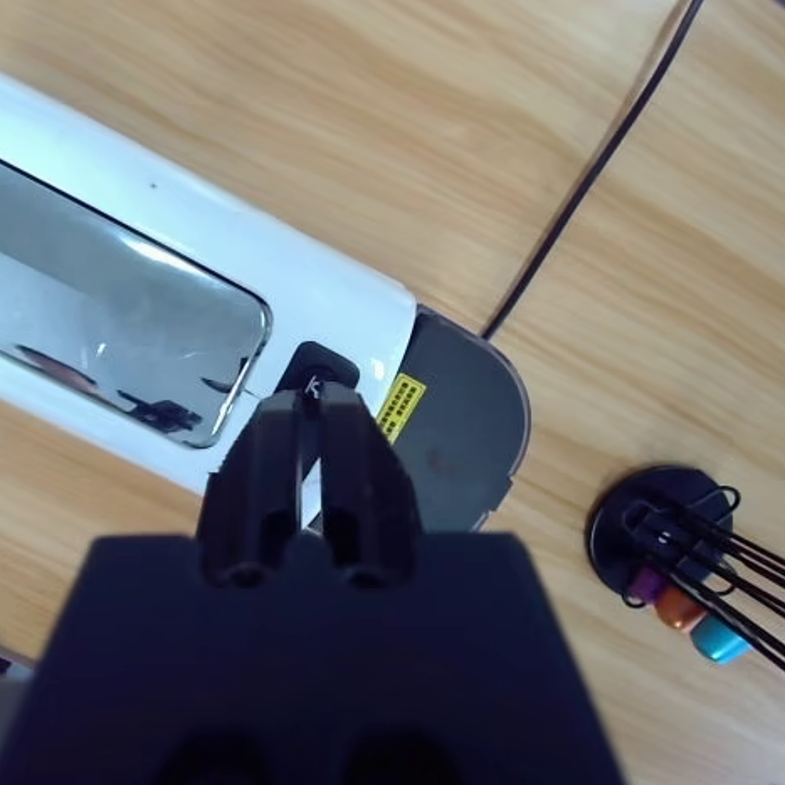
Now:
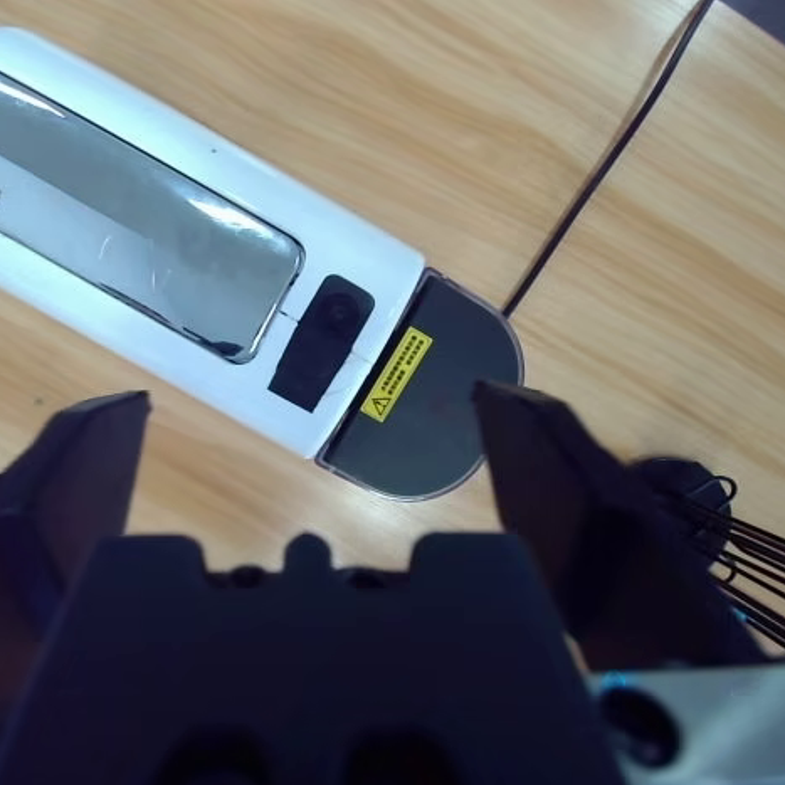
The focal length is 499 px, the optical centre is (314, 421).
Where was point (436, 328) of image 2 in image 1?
[430, 374]
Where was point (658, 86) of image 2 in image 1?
[662, 65]
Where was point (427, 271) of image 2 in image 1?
[418, 310]
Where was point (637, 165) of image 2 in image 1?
[639, 152]
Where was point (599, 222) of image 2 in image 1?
[597, 216]
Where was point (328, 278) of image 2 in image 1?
[302, 346]
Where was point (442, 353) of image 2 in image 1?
[438, 401]
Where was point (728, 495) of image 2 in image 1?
[731, 505]
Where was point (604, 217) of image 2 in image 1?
[602, 210]
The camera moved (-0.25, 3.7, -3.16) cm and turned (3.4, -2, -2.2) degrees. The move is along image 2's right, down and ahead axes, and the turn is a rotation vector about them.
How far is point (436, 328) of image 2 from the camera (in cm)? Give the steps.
In image 1: (430, 374)
Lens distortion: small
Corrected for the turn = (430, 374) rotated by (-3.4, 2, 2.2) degrees = (449, 408)
Disparity in y = 408 - 328 = 80 px
Pixels from centre = 408 - 421 = -13 px
Depth = (focal length * move down - pixels from centre * move ahead) / disparity = (499 * 3.7 - (-13) * (-3.16)) / 80 = (1846.3 - 41.08) / 80 = 1805.22 / 80 = 22.6 cm
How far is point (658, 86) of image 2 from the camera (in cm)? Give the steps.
In image 1: (662, 65)
Lens distortion: too large to triangulate
Estimated depth ~ 35.8 cm
